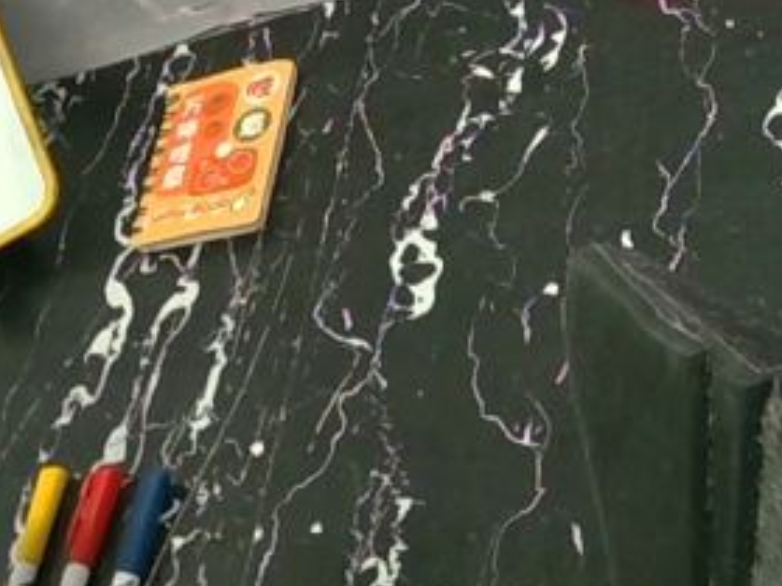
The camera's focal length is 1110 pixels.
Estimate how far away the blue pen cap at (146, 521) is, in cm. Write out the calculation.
True size ≈ 4.2 cm
Edge pixels: (131, 572), (162, 470)
Apparent size = √((162 − 131)² + (572 − 470)²) = 107 px
Distance from the camera = focal length × true size / apparent size = 1110 × 4.2 / 107 = 43.6 cm
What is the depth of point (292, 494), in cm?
42.7
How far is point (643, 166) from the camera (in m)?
0.427
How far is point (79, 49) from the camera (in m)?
0.710
